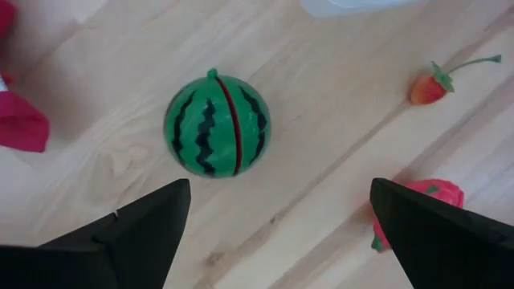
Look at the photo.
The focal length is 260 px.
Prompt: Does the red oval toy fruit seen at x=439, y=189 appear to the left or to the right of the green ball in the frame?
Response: right

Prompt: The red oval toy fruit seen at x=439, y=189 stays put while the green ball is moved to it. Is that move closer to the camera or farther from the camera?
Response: farther

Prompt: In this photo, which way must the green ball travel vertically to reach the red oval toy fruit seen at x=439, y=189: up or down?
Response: down

